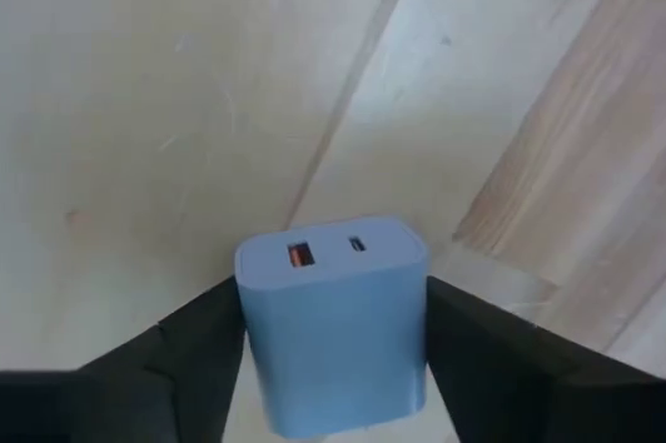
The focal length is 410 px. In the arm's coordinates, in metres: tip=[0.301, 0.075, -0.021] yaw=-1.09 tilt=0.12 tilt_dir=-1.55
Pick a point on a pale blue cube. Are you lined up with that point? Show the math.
Pale blue cube: pixel (332, 320)
Where the gripper would land: (331, 289)
Error right in the image ≈ -0.007 m
Error up in the image ≈ 0.011 m (measured in the arm's xy plane; from this camera angle, the point appears below the landing spot)
Image right, in the arm's axes = (cos(yaw), sin(yaw)) = (cos(-1.09), sin(-1.09)) = (0.462, -0.887)
Image up, in the arm's axes = (-sin(yaw), cos(yaw)) = (0.887, 0.462)
Move = error right * image right + error up * image up = -0.007 * (0.462, -0.887) + 0.011 * (0.887, 0.462) = (0.007, 0.011) m
New position = tip + move = (0.301, 0.075) + (0.007, 0.011) = (0.308, 0.086) m
Length of the move = sqrt(0.007^2 + 0.011^2) = 0.013 m
Lined up (within 0.02 m)? 0.013 < 0.02, so yes
